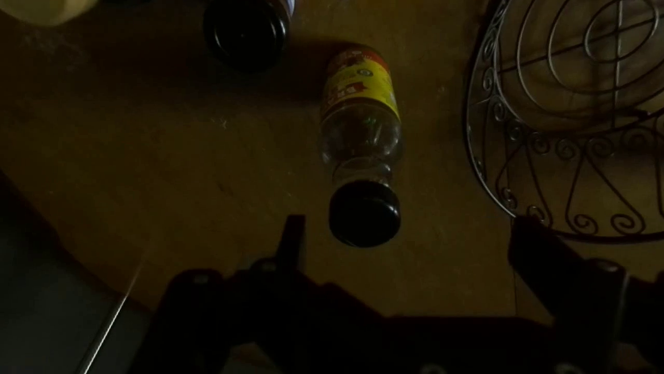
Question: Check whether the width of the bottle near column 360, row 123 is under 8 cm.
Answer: yes

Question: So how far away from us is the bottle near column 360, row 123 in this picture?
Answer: approximately 24.8 cm

